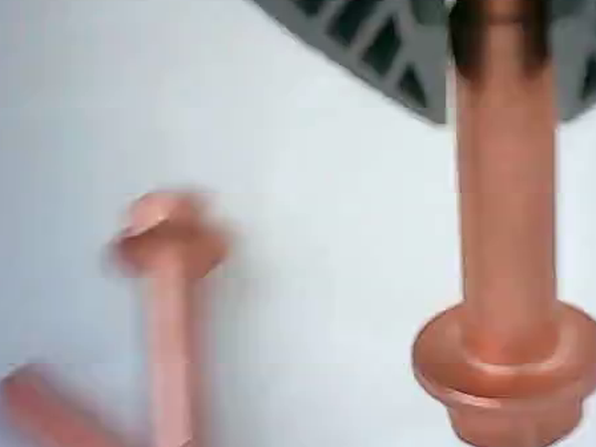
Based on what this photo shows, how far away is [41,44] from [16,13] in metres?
0.012

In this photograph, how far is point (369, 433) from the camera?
0.875 ft

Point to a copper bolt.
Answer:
(506, 250)

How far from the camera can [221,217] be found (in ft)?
0.772

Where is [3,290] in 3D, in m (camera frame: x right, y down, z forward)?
(-0.118, 0.027, 0.250)

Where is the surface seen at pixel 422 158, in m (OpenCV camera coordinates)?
(0.046, -0.024, 0.223)

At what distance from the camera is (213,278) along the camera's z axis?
245mm

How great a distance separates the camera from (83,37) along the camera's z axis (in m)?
0.215

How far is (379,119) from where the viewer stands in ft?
0.718

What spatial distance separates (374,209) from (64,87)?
12.1 centimetres

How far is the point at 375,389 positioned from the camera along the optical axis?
25.9 centimetres

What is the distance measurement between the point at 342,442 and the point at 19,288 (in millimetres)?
151

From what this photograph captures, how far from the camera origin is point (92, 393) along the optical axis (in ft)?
0.874

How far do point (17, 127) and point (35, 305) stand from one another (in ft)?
0.239

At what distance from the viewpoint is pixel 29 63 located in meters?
0.219
